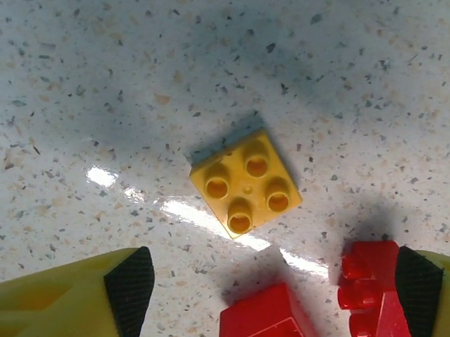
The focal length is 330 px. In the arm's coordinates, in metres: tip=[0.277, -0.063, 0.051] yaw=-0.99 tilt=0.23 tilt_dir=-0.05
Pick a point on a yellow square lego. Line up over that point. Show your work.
Yellow square lego: at (246, 182)
Going straight down, the gripper lands at: (263, 211)
Gap right in the picture: about -0.006 m
Gap up in the picture: about 0.012 m
Picture right, in the arm's axes = (cos(yaw), sin(yaw)) = (cos(-0.99), sin(-0.99)) = (0.549, -0.836)
Picture up, in the arm's axes = (-sin(yaw), cos(yaw)) = (0.836, 0.549)
Move = gap right * picture right + gap up * picture up = -0.006 * (0.549, -0.836) + 0.012 * (0.836, 0.549) = (0.007, 0.012) m
Goal = tip + move = (0.277, -0.063) + (0.007, 0.012) = (0.284, -0.051) m
Length of the move = sqrt(0.007^2 + 0.012^2) = 0.014 m
Lined up to begin with (within 0.02 m)? 0.014 < 0.02, so yes
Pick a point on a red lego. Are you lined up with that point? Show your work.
Red lego: at (371, 292)
Going straight down, the gripper lands at: (263, 211)
Gap right in the picture: about 0.039 m
Gap up in the picture: about -0.027 m
Picture right, in the arm's axes = (cos(yaw), sin(yaw)) = (cos(-0.99), sin(-0.99)) = (0.549, -0.836)
Picture up, in the arm's axes = (-sin(yaw), cos(yaw)) = (0.836, 0.549)
Move = gap right * picture right + gap up * picture up = 0.039 * (0.549, -0.836) + (-0.027) * (0.836, 0.549) = (-0.001, -0.047) m
Goal = tip + move = (0.277, -0.063) + (-0.001, -0.047) = (0.276, -0.110) m
Length of the move = sqrt((-0.001)^2 + (-0.047)^2) = 0.047 m
Lined up (within 0.02 m)? 0.047 >= 0.02, so no
